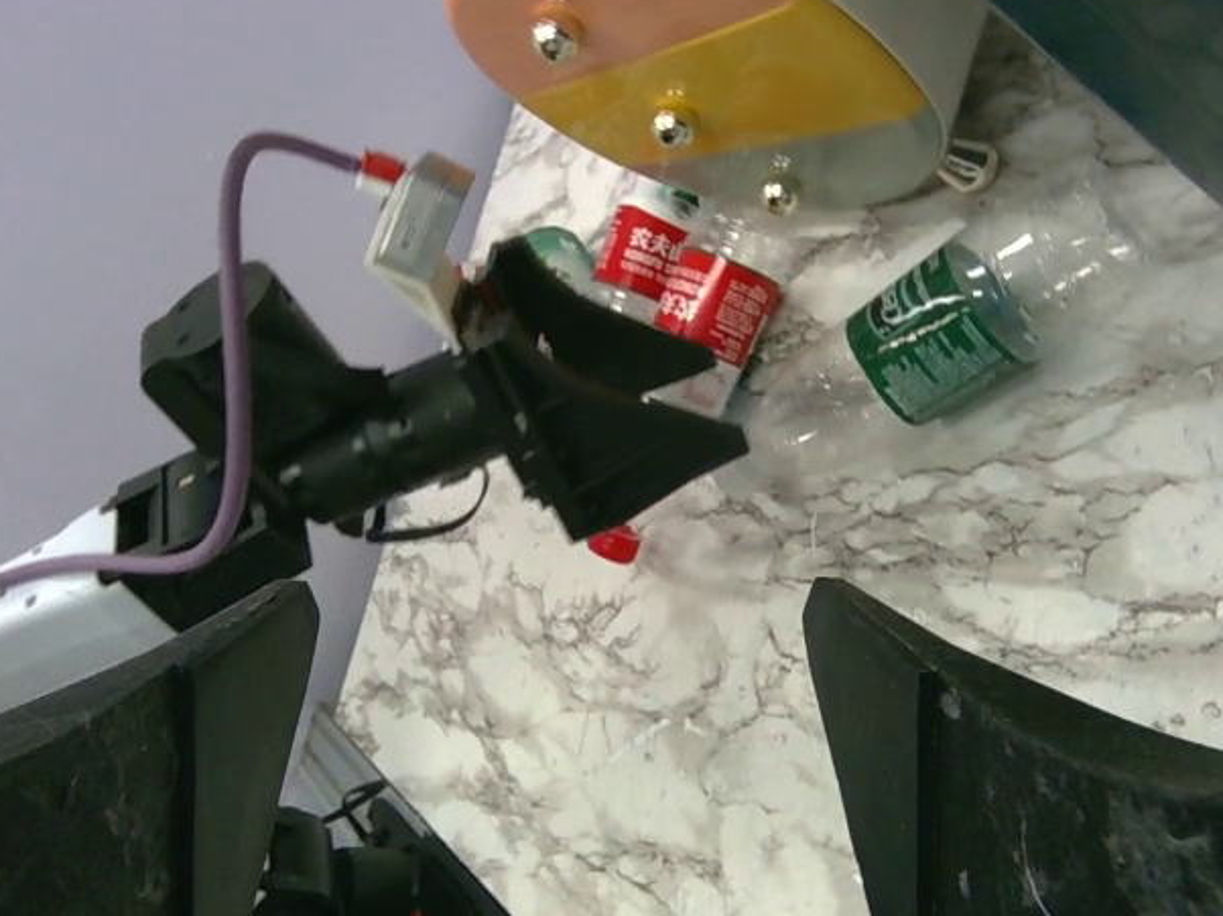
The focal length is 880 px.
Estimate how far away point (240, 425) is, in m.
0.343
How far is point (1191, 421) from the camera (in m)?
0.338
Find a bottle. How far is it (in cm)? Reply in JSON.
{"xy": [939, 340], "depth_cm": 37.3}
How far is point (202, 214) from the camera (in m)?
0.810
